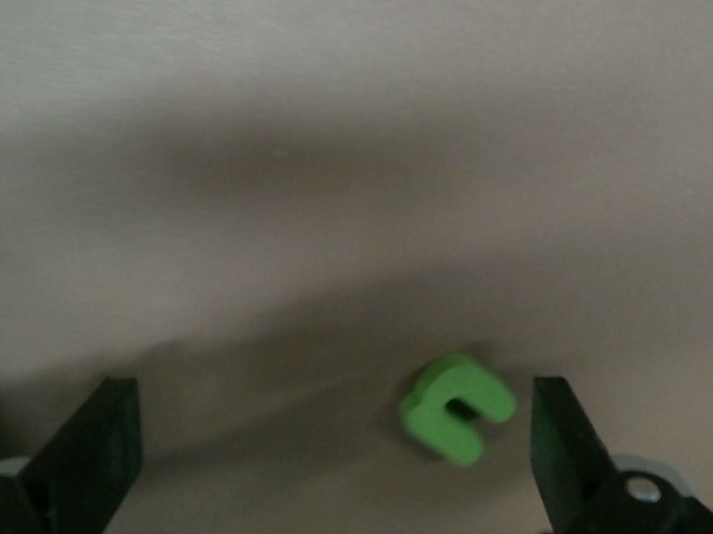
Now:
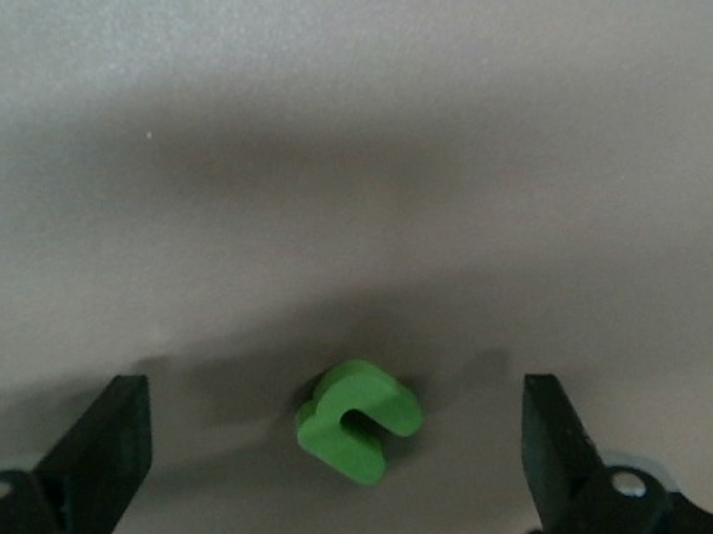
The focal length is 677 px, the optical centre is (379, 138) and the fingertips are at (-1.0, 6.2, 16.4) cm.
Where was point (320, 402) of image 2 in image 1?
[427, 391]
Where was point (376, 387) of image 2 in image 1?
[475, 377]
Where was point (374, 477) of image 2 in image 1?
[474, 458]
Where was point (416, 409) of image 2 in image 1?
[510, 398]
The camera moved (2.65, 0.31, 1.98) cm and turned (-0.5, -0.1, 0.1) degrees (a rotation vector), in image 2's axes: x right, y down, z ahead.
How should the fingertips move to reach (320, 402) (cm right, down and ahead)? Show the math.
In image 1: (427, 391)
Lens distortion: small
Corrected for the turn = (427, 391) rotated by (0.5, 0.1, -0.1) degrees = (428, 384)
Disparity in x = 428 − 320 = 108 px
Pixels from centre = 428 − 379 = 49 px
Depth = (focal length × move right − pixels from centre × move ahead) ÷ disparity = (677 × 2.65 − 49 × 1.98) ÷ 108 = (1794.05 − 97.02) ÷ 108 = 1697.03 ÷ 108 = 15.7 cm
Right of the camera = (x − centre x) × depth ÷ focal length = (320 − 379) × 15.7 ÷ 677 = -1.4 cm
Down from the camera = (y − centre y) × depth ÷ focal length = (402 − 138) × 15.7 ÷ 677 = 6.1 cm
Offset = (right, down, depth) − fingertips = (-1.4, 6.1, 15.7) − (-1.0, 6.2, 16.4) = (-0.4, -0.1, -0.7) cm
Between the fingers? yes
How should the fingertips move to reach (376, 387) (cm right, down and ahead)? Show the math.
In image 1: (475, 377)
Lens distortion: small
Corrected for the turn = (475, 377) rotated by (0.5, 0.1, -0.1) degrees = (476, 370)
Disparity in x = 476 − 376 = 100 px
Pixels from centre = 476 − 379 = 97 px
Depth = (focal length × move right − pixels from centre × move ahead) ÷ disparity = (677 × 2.65 − 97 × 1.98) ÷ 100 = (1794.05 − 192.06) ÷ 100 = 1601.99 ÷ 100 = 16.0 cm
Right of the camera = (x − centre x) × depth ÷ focal length = (376 − 379) × 16.0 ÷ 677 = -0.1 cm
Down from the camera = (y − centre y) × depth ÷ focal length = (387 − 138) × 16.0 ÷ 677 = 5.9 cm
Offset = (right, down, depth) − fingertips = (-0.1, 5.9, 16.0) − (-1.0, 6.2, 16.4) = (0.9, -0.3, -0.4) cm
Between the fingers? yes
